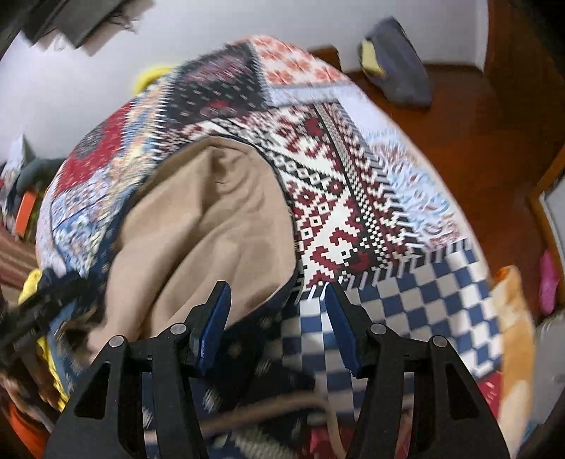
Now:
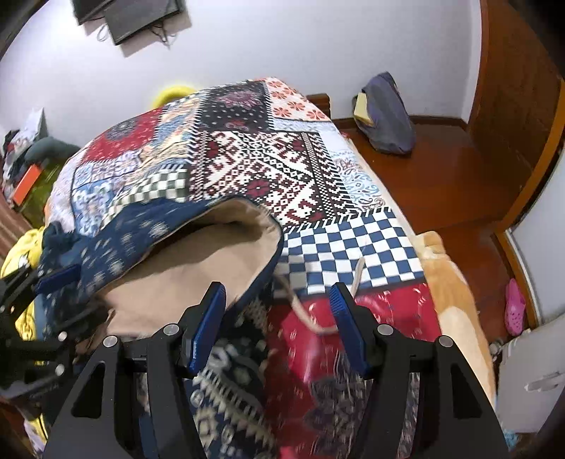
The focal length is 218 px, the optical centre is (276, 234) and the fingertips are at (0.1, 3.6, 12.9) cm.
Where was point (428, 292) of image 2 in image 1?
[500, 380]
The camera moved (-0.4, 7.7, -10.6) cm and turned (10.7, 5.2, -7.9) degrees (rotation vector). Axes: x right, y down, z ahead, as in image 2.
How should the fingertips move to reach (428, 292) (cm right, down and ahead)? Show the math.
Match in image 1: (500, 380)
Lens distortion: too large to triangulate
Estimated depth ≈ 15.3 cm
Right of the camera ≈ 13.5 cm
Down from the camera ≈ 5.1 cm
From the fingertips = (right, down, depth) - fingertips = (13.5, 5.1, 15.3) - (0.1, 3.6, 12.9) = (13.4, 1.5, 2.4) cm
Is that point where the fingertips would close? no
